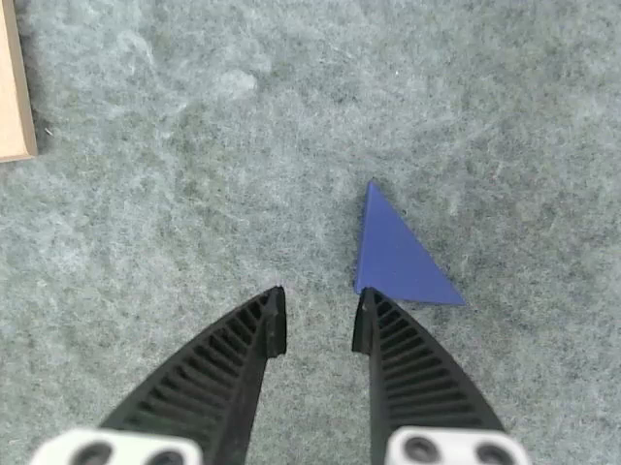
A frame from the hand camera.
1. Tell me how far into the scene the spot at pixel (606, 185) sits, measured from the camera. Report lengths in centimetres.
19.6cm.
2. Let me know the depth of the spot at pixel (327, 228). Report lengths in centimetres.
18.7cm.
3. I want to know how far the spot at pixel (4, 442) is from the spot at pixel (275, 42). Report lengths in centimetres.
20.1cm.
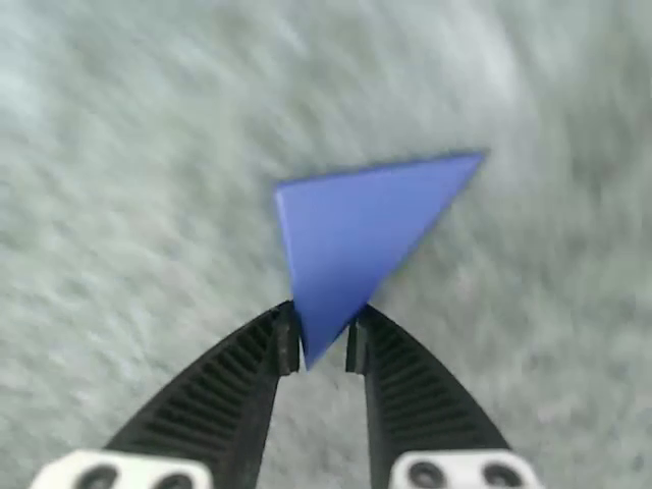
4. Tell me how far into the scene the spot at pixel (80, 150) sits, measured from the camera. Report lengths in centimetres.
10.8cm.
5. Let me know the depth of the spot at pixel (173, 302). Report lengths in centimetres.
12.5cm.
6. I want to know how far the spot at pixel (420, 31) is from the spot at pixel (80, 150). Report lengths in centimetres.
8.1cm.
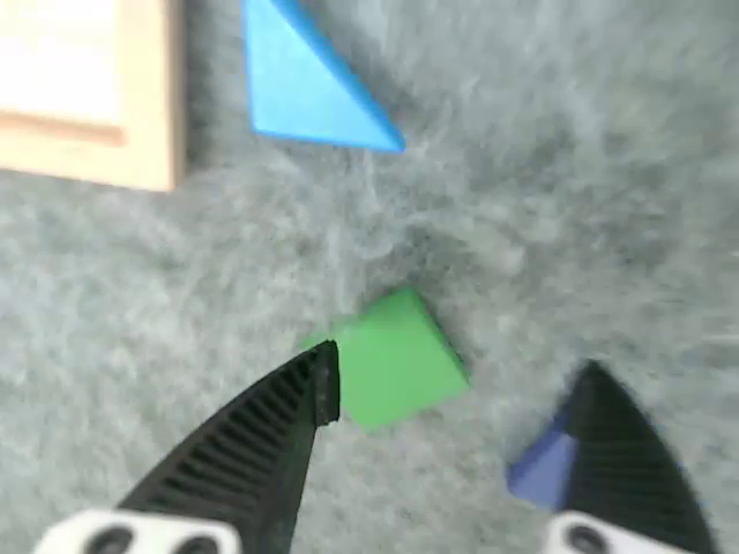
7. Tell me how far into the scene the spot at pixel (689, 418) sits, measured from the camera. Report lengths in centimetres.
15.9cm.
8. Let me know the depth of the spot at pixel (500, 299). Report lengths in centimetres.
14.2cm.
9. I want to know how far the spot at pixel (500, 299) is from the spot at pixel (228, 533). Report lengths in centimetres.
9.3cm.
